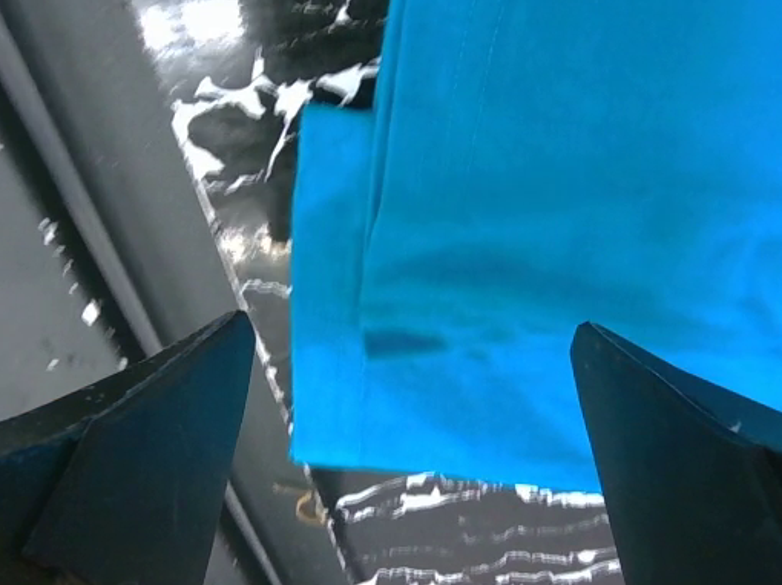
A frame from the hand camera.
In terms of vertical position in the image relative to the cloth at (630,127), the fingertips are further down.
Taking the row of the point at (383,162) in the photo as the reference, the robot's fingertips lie below it.
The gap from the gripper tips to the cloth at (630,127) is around 7cm.
